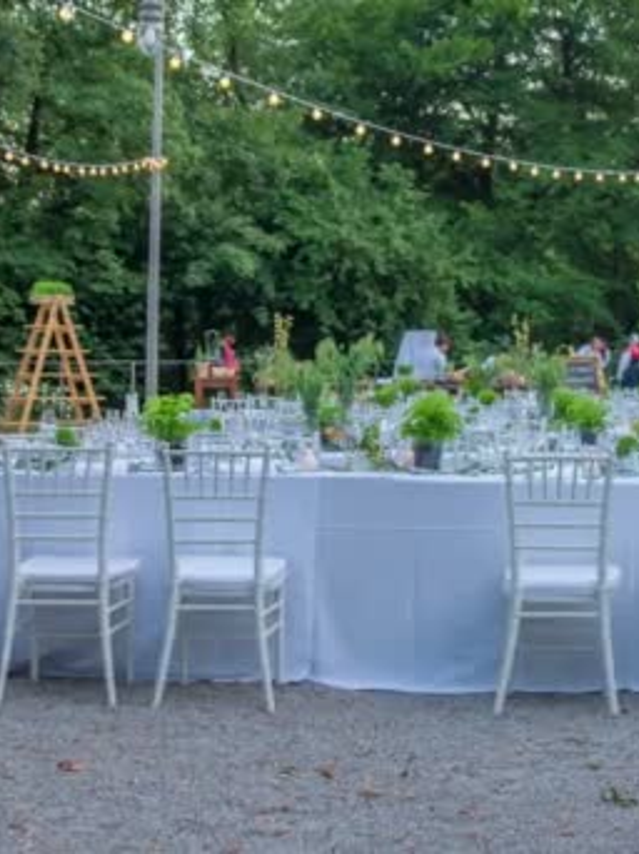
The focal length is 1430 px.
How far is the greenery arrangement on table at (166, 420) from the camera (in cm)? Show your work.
Endpoints: (141, 422), (198, 422)
Real size ~ 21.5 cm
Apparent size = 198 - 141 = 57 px
Depth = focal length * real size / apparent size = 1430 * 21.5 / 57 = 539.4 cm
